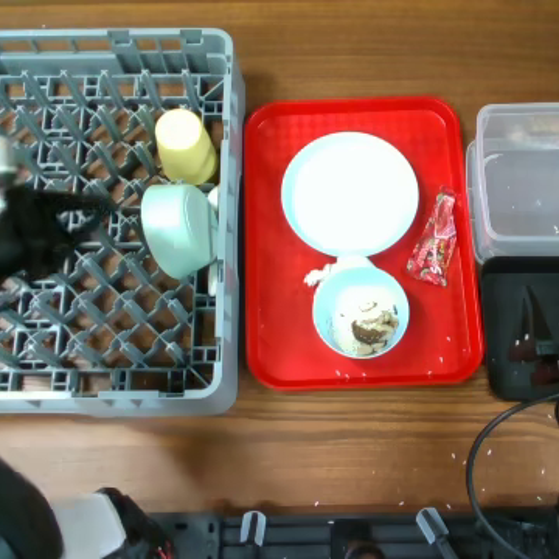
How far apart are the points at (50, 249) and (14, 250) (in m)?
0.037
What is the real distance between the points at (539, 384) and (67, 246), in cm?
48.7
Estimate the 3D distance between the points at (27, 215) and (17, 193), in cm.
2.2
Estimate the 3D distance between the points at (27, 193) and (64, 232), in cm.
5.6
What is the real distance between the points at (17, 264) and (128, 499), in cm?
25.9
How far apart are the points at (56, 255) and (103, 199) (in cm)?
8.0
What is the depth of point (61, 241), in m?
0.677
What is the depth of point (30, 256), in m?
0.666
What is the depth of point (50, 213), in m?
0.682
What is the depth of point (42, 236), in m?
0.643
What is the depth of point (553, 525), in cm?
71.7
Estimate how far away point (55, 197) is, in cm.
69.0
